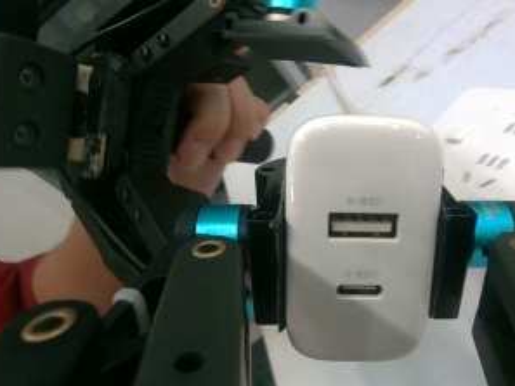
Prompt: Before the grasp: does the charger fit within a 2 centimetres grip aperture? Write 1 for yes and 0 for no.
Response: 0

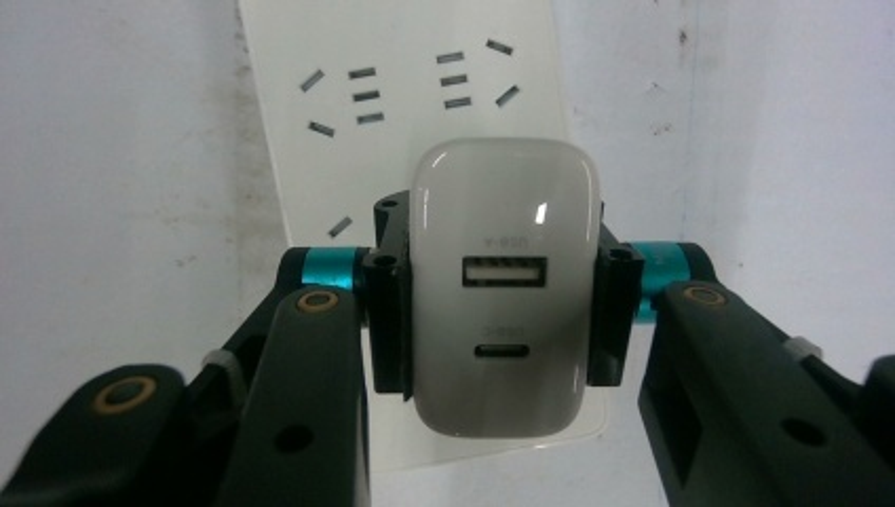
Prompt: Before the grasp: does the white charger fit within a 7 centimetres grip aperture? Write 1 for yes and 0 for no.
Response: 1

